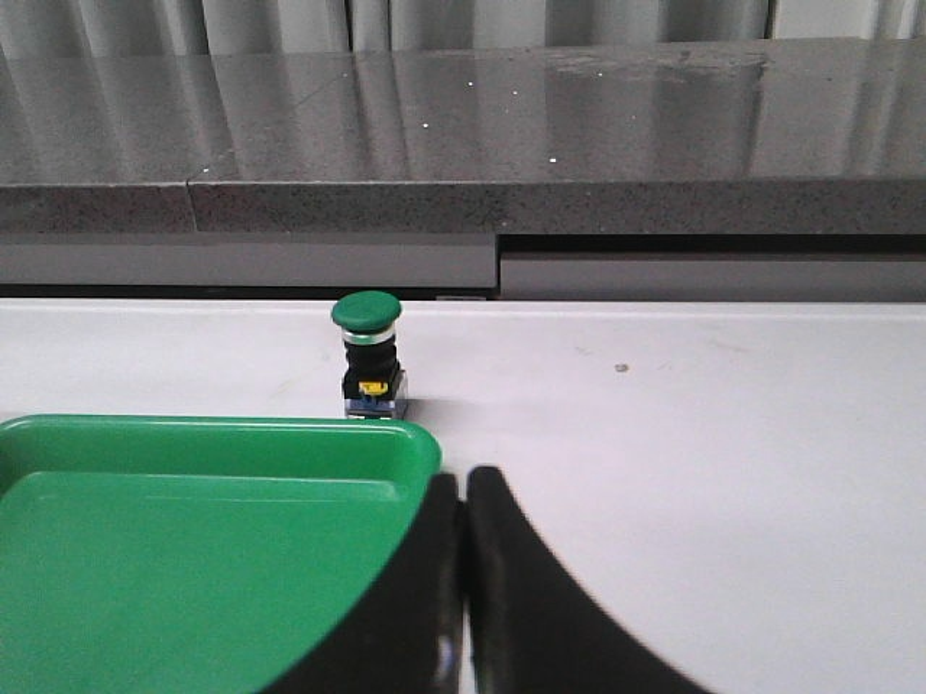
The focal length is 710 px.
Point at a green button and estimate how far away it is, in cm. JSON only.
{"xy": [365, 311], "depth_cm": 38.3}
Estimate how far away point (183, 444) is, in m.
0.384
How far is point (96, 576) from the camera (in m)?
0.328
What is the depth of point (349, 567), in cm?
32.7
